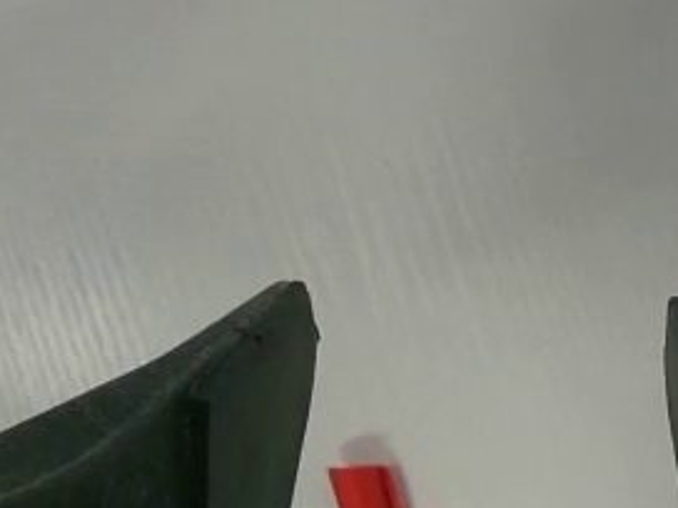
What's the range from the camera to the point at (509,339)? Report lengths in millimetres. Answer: That's 248 millimetres.
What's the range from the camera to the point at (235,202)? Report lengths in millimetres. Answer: That's 275 millimetres.
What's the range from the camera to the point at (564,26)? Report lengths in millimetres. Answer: That's 251 millimetres.
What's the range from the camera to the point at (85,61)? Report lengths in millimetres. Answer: That's 294 millimetres.
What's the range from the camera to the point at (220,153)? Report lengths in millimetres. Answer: That's 278 millimetres.
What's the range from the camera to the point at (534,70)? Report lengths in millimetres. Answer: That's 252 millimetres.
